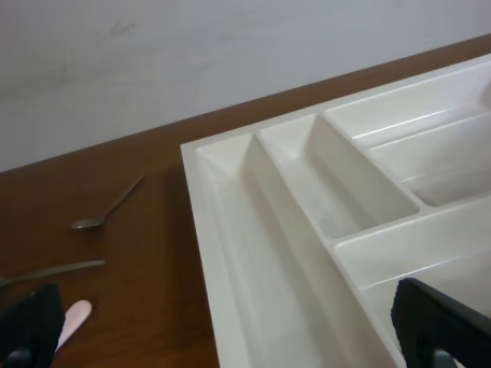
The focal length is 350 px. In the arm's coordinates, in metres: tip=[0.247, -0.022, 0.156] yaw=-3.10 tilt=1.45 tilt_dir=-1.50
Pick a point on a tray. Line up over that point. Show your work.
Tray: at (470, 179)
Where the gripper would land: below the image
Error right in the image ≈ 0.213 m
Error up in the image ≈ 0.229 m
Image right, in the arm's axes = (cos(yaw), sin(yaw)) = (cos(-3.10), sin(-3.10)) = (-0.999, -0.042)
Image up, in the arm's axes = (-sin(yaw), cos(yaw)) = (0.042, -0.999)
Move = error right × image right + error up × image up = 0.213 × (-0.999, -0.042) + 0.229 × (0.042, -0.999) = (-0.203, -0.238) m
New position = tip + move = (0.247, -0.022) + (-0.203, -0.238) = (0.044, -0.260) m
Distance to move = √((-0.203)² + (-0.238)²) = 0.313 m
Lined up before moving (within 0.02 m)? 0.313 ≥ 0.02, so no
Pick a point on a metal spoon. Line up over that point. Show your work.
Metal spoon: at (92, 223)
Where the gripper would land: below the image
Error right in the image ≈ -0.205 m
Error up in the image ≈ 0.258 m
Image right, in the arm's axes = (cos(yaw), sin(yaw)) = (cos(-3.10), sin(-3.10)) = (-0.999, -0.042)
Image up, in the arm's axes = (-sin(yaw), cos(yaw)) = (0.042, -0.999)
Move = error right × image right + error up × image up = -0.205 × (-0.999, -0.042) + 0.258 × (0.042, -0.999) = (0.216, -0.249) m
New position = tip + move = (0.247, -0.022) + (0.216, -0.249) = (0.463, -0.271) m
Distance to move = √(0.216² + (-0.249)²) = 0.330 m
Lined up before moving (within 0.02 m)? 0.330 ≥ 0.02, so no
